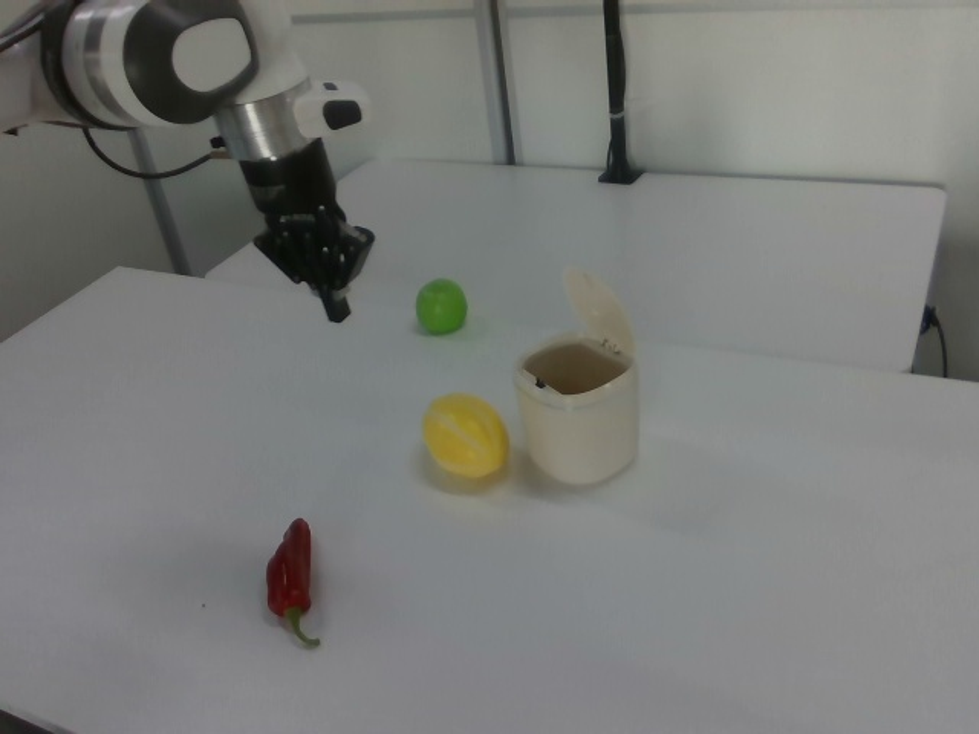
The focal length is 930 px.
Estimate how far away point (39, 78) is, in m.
0.698
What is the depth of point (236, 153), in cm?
77.9
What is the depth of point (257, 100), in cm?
74.6
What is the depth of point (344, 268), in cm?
84.5
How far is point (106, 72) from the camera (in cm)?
65.8
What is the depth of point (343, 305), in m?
0.888
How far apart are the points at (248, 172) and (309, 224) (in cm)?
7.1
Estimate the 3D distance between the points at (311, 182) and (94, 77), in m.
0.193
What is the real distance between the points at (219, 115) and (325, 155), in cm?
9.6
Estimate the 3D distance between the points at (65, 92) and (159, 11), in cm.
10.7
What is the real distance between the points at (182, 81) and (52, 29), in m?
0.119
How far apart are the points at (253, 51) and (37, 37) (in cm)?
15.8
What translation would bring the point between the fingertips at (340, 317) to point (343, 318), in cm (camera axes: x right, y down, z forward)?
0.4, 0.2, -0.6
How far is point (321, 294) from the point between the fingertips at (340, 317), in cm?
3.5
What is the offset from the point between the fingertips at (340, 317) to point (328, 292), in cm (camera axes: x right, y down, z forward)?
-0.7, -2.2, -2.9
